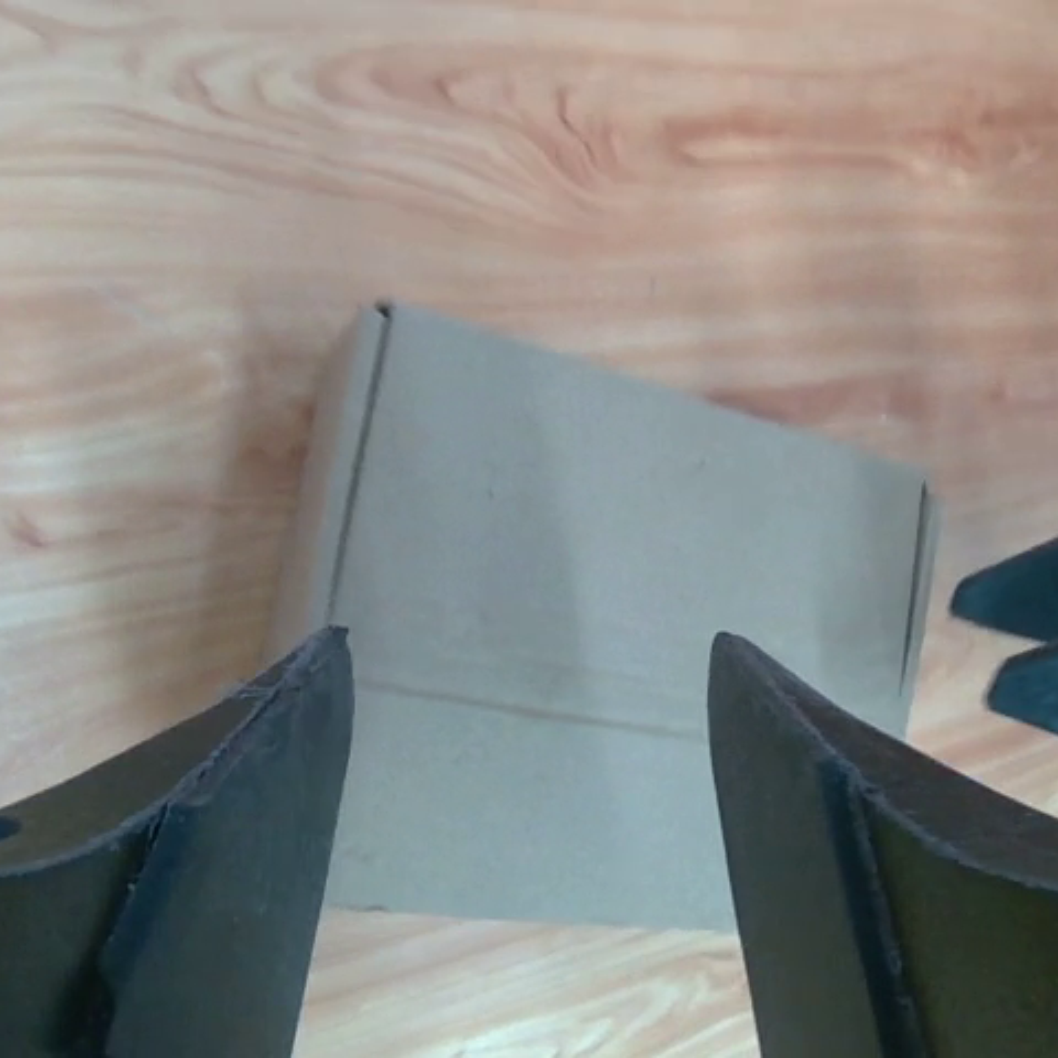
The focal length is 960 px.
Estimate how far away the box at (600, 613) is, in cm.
24.1
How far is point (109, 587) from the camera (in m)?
0.242
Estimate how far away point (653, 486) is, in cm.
24.7
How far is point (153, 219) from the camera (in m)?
0.251
